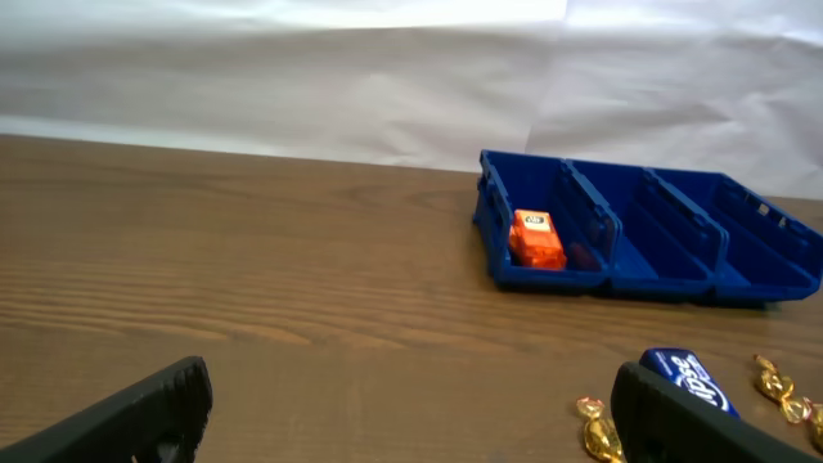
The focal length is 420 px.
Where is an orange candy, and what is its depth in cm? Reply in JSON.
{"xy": [535, 245], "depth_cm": 38.8}
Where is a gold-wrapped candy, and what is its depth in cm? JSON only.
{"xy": [601, 439], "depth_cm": 26.4}
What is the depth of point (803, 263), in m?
0.386
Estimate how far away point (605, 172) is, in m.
0.492
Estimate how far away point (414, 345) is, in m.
0.331
